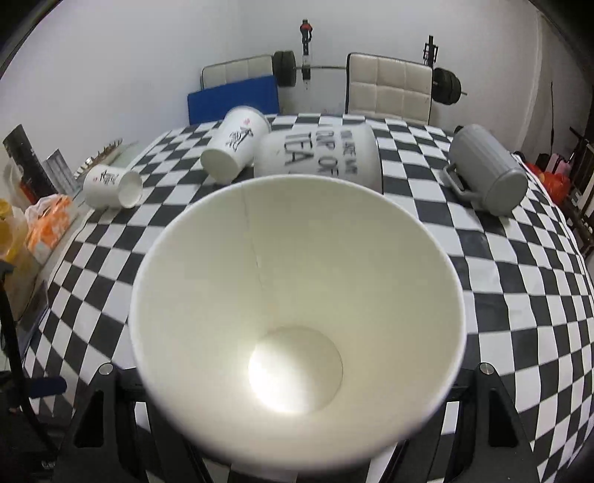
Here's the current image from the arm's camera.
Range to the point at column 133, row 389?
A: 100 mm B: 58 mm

B

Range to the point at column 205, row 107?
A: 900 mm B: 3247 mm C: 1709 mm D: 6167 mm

A

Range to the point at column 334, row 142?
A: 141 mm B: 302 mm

A

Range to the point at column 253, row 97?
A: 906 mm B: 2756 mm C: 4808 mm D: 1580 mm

A

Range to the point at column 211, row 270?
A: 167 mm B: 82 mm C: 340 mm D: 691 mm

B

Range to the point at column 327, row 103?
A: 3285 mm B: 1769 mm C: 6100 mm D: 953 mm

B

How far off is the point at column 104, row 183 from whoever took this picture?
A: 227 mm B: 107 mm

A

